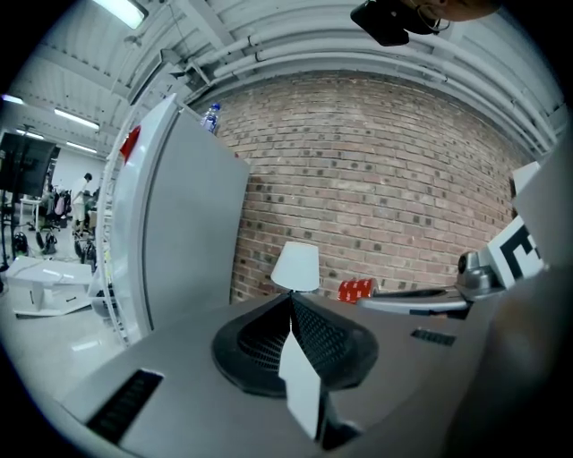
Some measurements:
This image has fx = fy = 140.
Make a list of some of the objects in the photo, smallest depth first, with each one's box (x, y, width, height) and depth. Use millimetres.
red object: [338, 278, 38, 26], 145 mm
blue plastic bottle: [201, 103, 19, 30], 474 mm

